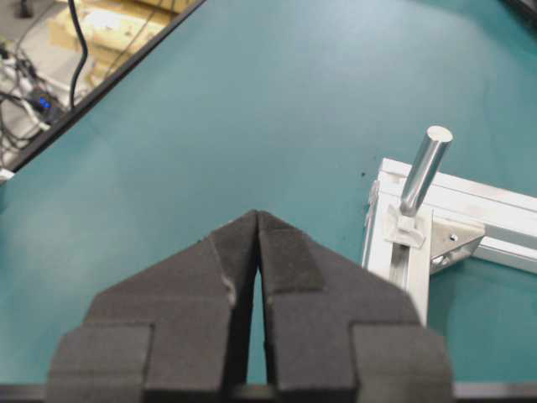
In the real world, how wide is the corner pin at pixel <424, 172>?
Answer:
1.1 centimeters
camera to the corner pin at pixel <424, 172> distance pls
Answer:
25.6 centimeters
